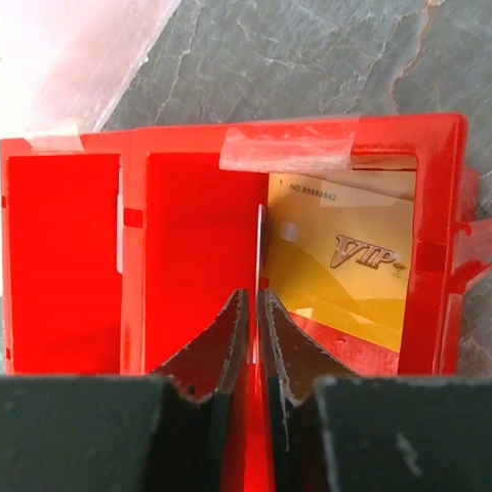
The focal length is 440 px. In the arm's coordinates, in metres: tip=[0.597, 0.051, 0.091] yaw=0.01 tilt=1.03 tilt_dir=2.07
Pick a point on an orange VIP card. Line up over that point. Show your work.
Orange VIP card: at (337, 265)
Where the gripper would land: (342, 282)
Offset right in the image ≈ -0.002 m
Offset up in the image ≈ 0.008 m
Image right, in the arm's axes = (cos(yaw), sin(yaw)) = (cos(0.01), sin(0.01)) = (1.000, 0.010)
Image up, in the arm's axes = (-sin(yaw), cos(yaw)) = (-0.010, 1.000)
Move = offset right × image right + offset up × image up = -0.002 × (1.000, 0.010) + 0.008 × (-0.010, 1.000) = (-0.002, 0.008) m
Goal = tip + move = (0.597, 0.051) + (-0.002, 0.008) = (0.595, 0.059) m
Length of the move = √((-0.002)² + 0.008²) = 0.008 m
Lined up before the move (within 0.02 m)? 0.008 < 0.02, so yes
